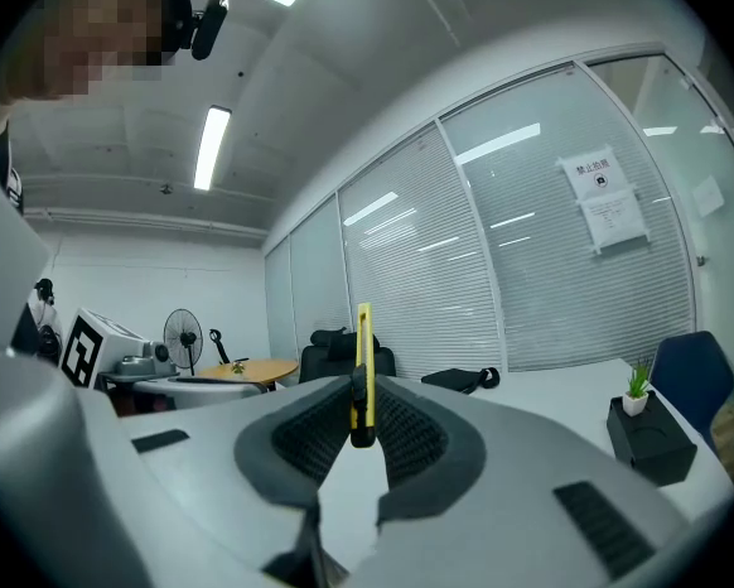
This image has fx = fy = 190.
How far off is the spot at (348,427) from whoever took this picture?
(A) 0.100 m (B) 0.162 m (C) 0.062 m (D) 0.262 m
A
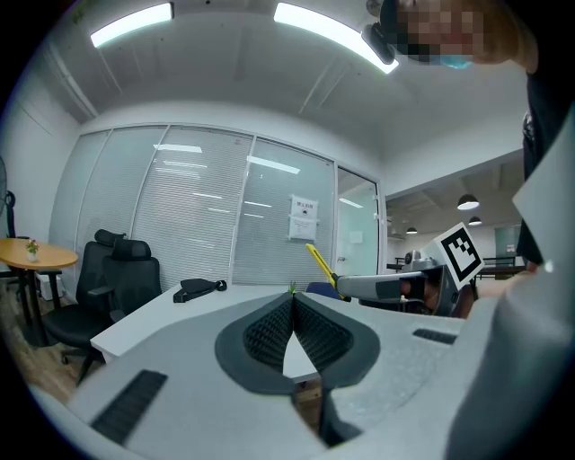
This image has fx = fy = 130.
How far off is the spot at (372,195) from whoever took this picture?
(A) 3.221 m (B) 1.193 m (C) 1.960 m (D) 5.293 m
C
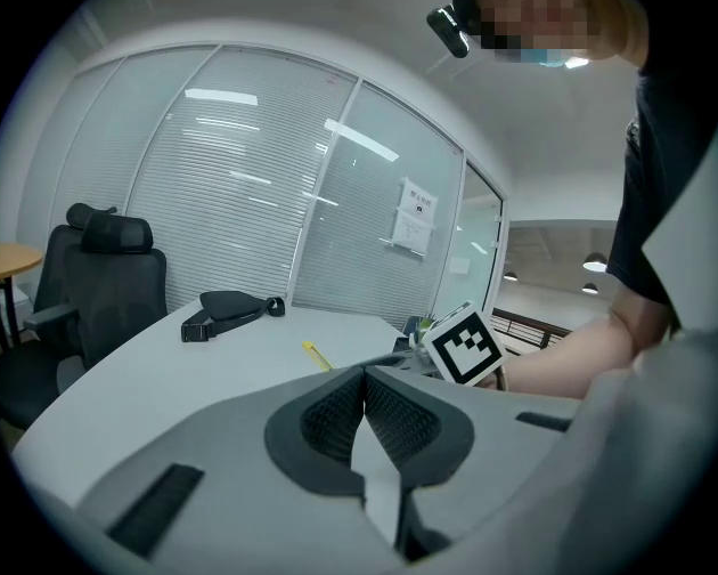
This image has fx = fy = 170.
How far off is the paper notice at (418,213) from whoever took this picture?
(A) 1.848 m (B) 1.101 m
B
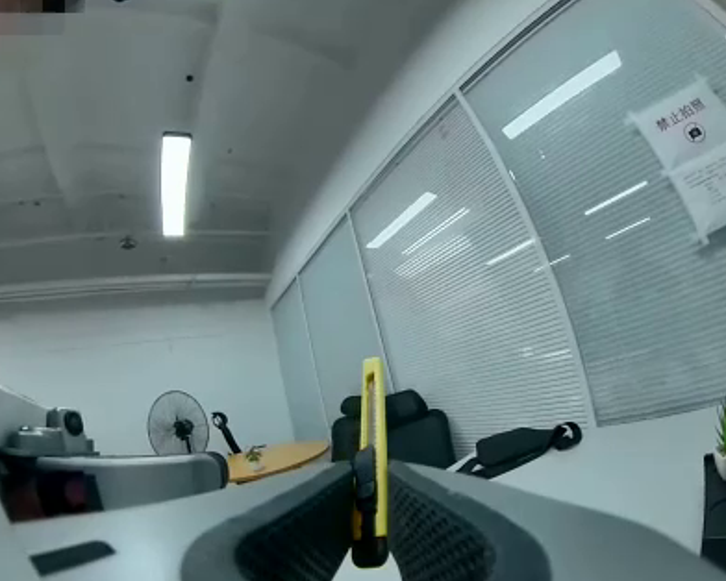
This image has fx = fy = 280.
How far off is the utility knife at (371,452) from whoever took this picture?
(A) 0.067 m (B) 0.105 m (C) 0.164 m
B
